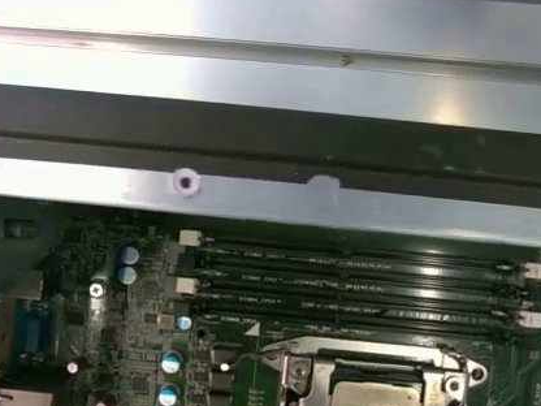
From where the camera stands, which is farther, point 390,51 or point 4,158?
point 390,51

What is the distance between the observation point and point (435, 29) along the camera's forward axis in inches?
10.77

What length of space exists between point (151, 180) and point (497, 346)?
21.1 centimetres

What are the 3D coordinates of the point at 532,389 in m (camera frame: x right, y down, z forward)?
(0.119, 0.085, 0.242)

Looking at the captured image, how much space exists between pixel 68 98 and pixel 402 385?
0.652 ft

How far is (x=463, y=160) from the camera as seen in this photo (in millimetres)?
89

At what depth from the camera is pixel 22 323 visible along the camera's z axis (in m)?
0.213

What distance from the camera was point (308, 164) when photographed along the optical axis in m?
0.088

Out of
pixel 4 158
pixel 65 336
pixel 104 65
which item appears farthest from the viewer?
pixel 104 65

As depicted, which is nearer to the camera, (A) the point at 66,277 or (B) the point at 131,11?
(A) the point at 66,277

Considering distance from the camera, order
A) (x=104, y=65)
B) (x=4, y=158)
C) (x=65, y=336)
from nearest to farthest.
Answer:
(x=4, y=158)
(x=65, y=336)
(x=104, y=65)

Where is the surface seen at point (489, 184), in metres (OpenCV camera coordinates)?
(0.036, -0.003, 0.090)

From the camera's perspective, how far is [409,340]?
0.237 meters

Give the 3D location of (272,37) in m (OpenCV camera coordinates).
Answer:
(0.000, -0.083, 0.266)

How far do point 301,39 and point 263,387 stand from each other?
170mm

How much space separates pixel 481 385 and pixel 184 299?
0.463ft

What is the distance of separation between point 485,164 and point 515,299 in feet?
0.547

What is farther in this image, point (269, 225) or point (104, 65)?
point (104, 65)

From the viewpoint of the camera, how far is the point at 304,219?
87mm

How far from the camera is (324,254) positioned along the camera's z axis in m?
0.236

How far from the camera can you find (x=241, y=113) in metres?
0.086

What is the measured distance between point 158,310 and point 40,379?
5.8 cm

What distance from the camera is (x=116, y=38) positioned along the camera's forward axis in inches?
10.24
